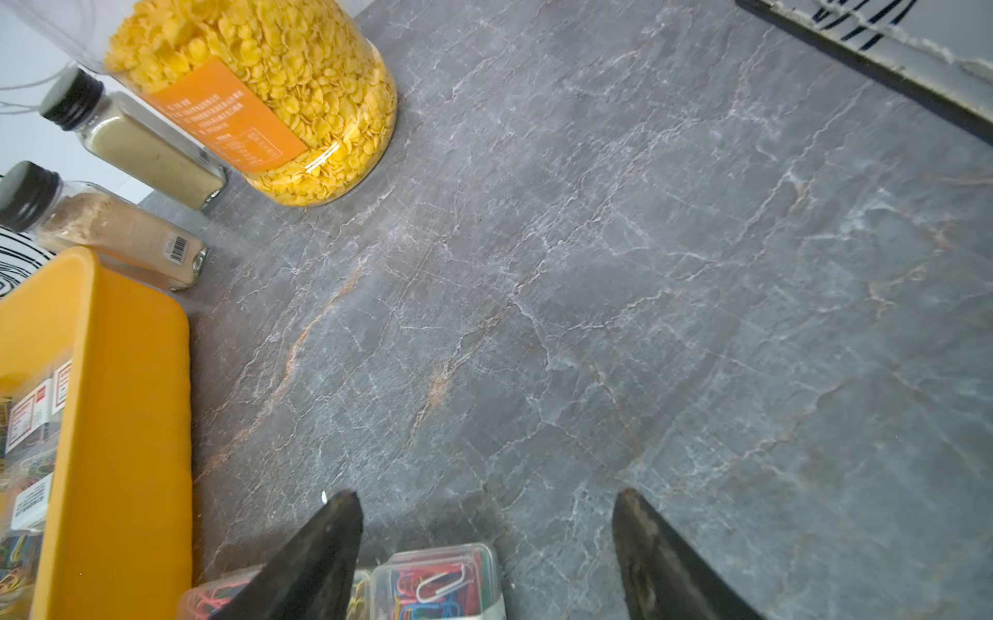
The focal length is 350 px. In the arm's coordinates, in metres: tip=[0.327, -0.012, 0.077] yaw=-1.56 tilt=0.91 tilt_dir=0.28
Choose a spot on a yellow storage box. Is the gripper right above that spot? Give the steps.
Yellow storage box: pixel (115, 569)
Where the gripper would land: (538, 491)
Error right in the picture ≈ -0.197 m
Error up in the picture ≈ -0.034 m
Picture right, in the arm's axes = (cos(yaw), sin(yaw)) = (cos(-1.56), sin(-1.56)) = (0.011, -1.000)
Picture up, in the arm's axes = (-sin(yaw), cos(yaw)) = (1.000, 0.011)
Move = error right × picture right + error up × picture up = -0.197 × (0.011, -1.000) + (-0.034) × (1.000, 0.011) = (-0.036, 0.197) m
Target = tip + move = (0.327, -0.012) + (-0.036, 0.197) = (0.291, 0.185) m
Distance to move = √((-0.036)² + 0.197²) = 0.200 m
Lined up (within 0.02 m)? 0.200 ≥ 0.02, so no
